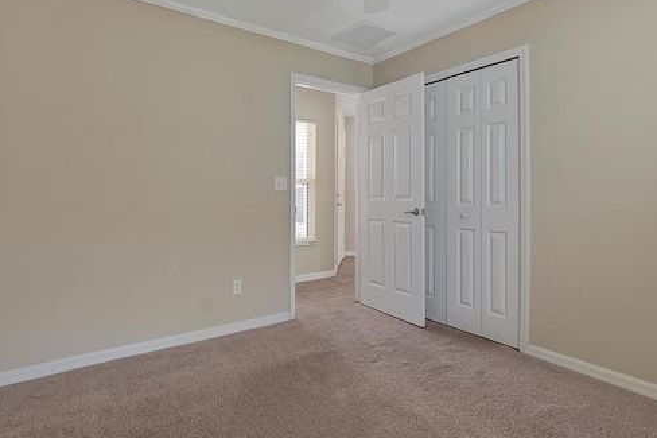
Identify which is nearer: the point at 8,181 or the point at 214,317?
the point at 8,181

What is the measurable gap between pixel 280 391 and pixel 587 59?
2706 millimetres

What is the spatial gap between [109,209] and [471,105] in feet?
9.03

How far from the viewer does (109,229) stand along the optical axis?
246 cm

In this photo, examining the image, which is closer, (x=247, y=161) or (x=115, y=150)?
(x=115, y=150)

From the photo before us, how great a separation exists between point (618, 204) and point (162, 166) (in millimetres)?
2942

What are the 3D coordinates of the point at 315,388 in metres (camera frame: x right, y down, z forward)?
(-0.08, 0.96, 2.15)

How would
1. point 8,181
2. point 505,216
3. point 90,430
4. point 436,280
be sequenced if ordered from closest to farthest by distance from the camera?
point 90,430
point 8,181
point 505,216
point 436,280

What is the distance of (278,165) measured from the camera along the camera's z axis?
3.22m

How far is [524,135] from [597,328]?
51.4 inches

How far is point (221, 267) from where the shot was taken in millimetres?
2952

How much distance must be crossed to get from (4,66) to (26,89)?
0.15 metres

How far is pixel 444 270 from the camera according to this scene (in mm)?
3213

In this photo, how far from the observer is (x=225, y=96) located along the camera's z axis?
2.91 m

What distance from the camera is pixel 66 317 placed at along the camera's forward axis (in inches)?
91.9

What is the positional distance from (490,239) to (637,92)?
1.25 m

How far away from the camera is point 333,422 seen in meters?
1.83

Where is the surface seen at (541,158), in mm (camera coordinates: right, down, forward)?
(1442, -414, 2542)

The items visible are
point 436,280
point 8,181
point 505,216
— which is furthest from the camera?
point 436,280

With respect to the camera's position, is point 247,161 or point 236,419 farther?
point 247,161

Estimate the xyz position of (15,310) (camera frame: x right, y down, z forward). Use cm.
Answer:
(-185, 54, 217)

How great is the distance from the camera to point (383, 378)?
228 centimetres

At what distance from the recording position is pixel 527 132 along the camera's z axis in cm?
259
